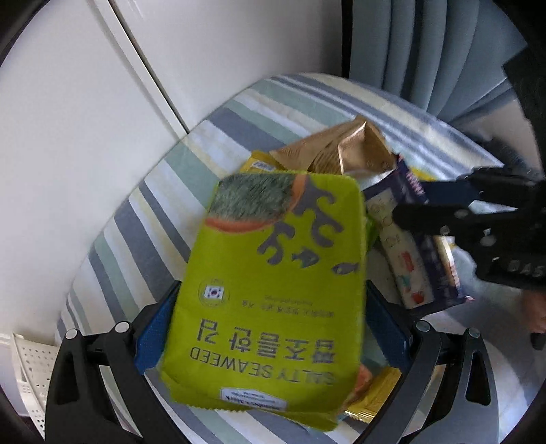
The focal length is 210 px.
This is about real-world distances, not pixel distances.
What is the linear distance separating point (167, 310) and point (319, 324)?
0.069 meters

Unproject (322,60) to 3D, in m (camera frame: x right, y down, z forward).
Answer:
(0.116, -0.365, 0.355)

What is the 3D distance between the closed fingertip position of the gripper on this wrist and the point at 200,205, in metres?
0.106

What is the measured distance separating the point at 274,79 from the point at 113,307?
0.365 metres

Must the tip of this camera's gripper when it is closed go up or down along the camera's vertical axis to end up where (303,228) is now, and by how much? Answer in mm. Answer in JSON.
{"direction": "up", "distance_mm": 33}

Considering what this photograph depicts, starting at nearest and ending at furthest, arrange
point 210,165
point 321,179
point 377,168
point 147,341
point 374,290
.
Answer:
1. point 147,341
2. point 374,290
3. point 321,179
4. point 377,168
5. point 210,165

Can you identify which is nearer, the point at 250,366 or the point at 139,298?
the point at 250,366

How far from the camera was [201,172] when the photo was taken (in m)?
0.208

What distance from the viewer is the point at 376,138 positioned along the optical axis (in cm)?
15.2

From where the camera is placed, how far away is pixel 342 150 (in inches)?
6.05

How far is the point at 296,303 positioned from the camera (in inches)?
3.33

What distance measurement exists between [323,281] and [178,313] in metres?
0.068

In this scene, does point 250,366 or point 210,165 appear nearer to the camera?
point 250,366

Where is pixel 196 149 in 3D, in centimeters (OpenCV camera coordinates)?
(-8.7, -8.7, 22.2)

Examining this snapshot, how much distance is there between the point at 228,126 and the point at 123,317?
0.800ft

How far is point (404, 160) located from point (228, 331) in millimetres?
160

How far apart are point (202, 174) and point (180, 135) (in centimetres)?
8.0

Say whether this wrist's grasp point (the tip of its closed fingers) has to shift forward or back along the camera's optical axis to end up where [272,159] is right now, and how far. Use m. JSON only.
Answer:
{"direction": "forward", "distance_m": 0.059}

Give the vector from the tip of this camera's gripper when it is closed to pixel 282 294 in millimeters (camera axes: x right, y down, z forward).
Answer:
(5, -5, -43)

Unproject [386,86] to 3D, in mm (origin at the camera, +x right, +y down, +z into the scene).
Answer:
(240, -286, 318)

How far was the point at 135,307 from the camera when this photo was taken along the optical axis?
162mm

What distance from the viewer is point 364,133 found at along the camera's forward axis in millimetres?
155

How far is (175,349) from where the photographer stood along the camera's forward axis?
0.075 meters

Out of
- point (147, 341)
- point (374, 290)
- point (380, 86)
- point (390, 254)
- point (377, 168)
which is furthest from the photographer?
point (380, 86)

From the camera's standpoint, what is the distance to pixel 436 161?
175 millimetres

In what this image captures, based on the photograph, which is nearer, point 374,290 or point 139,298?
point 374,290

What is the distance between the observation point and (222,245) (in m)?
0.101
